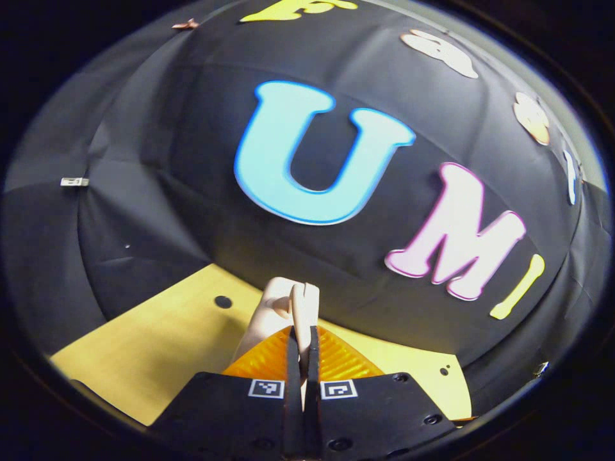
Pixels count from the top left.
Prompt: In this image, which is closer: the spot at pixel 139,297 or the spot at pixel 411,116?
Response: the spot at pixel 411,116

Prompt: In this image, which is closer: the spot at pixel 416,296 or the spot at pixel 416,217?
Response: the spot at pixel 416,217

Prompt: In this image, which is closer: the spot at pixel 250,226 or the spot at pixel 250,280?
Response: the spot at pixel 250,226

Prompt: Compute the depth of the spot at pixel 240,188 in camera coordinates.
Response: 43.9 centimeters

Prompt: How far is the spot at pixel 411,116 located from the spot at pixel 416,217?
Response: 25.7 centimeters

Prompt: Estimate the real-world distance between the spot at pixel 139,297 and the spot at pixel 250,226.
Response: 52.1 centimeters

Prompt: Estimate, in the real 3D scene, the distance from the spot at pixel 250,280 to the spot at pixel 416,296.
Response: 49.8 centimeters

